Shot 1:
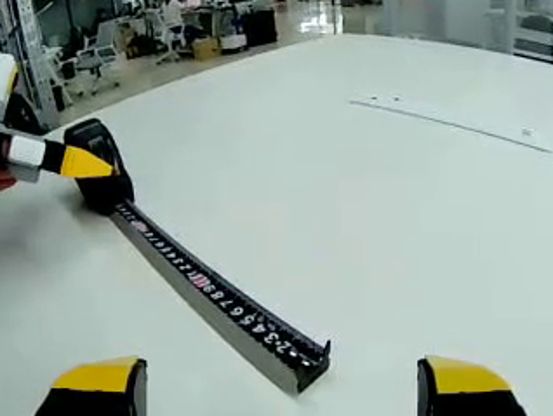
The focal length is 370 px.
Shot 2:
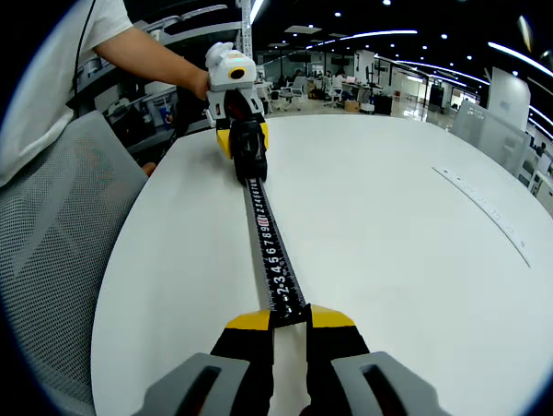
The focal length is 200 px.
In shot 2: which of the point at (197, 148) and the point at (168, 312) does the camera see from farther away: the point at (197, 148)
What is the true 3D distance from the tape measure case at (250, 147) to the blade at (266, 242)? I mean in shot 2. 13.8 cm
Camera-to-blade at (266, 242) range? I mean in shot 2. 17.2 cm
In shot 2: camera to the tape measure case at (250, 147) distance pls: 25.0 cm
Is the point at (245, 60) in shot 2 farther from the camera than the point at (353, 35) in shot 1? no
